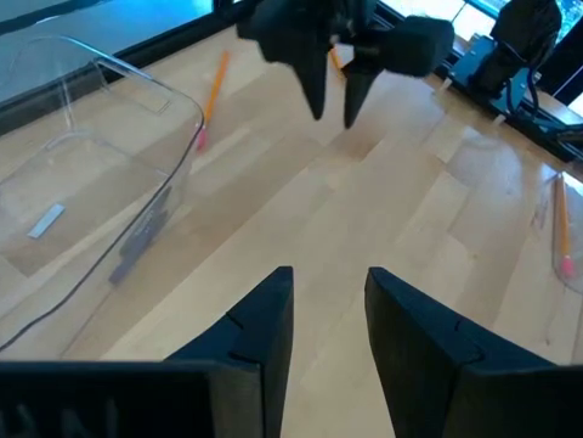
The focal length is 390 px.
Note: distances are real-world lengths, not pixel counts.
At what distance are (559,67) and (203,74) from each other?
0.887 metres

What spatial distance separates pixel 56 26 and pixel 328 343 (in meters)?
2.007

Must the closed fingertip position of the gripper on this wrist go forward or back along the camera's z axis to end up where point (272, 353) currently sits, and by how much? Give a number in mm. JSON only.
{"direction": "back", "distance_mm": 38}

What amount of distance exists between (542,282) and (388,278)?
495 millimetres

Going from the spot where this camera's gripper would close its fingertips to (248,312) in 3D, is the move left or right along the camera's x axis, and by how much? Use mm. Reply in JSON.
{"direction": "left", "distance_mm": 19}

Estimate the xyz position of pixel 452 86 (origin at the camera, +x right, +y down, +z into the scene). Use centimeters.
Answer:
(27.9, -22.8, 67.9)

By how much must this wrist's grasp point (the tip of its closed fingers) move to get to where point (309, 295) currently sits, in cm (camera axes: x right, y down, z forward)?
(0.7, 5.6, 28.3)

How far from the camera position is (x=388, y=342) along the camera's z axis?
0.281 feet

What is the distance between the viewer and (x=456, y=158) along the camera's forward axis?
0.577 metres

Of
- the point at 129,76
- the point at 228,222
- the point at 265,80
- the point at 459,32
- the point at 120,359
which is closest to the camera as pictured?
the point at 120,359

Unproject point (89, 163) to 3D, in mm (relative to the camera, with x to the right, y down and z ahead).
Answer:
(-209, -57, 407)

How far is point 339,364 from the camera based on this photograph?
36.3 cm

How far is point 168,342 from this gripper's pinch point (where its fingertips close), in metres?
0.265

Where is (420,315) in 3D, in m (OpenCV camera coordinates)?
(0.025, 0.019, 0.076)

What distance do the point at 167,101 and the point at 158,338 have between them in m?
0.289

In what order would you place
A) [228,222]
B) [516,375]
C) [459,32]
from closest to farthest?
[516,375] → [228,222] → [459,32]

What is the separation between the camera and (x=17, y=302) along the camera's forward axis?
31.8 cm

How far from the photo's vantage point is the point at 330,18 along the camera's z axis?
0.279 metres

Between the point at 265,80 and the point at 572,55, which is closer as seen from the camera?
the point at 265,80

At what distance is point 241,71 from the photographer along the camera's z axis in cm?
55.2

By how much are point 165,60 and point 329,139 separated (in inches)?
9.50

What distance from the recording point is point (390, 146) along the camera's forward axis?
551mm

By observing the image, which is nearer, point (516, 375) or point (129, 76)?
point (516, 375)

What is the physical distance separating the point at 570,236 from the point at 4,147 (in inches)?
27.78

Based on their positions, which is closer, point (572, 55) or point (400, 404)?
point (400, 404)

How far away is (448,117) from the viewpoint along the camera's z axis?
2.062 feet

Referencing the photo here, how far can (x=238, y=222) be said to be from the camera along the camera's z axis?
417 mm
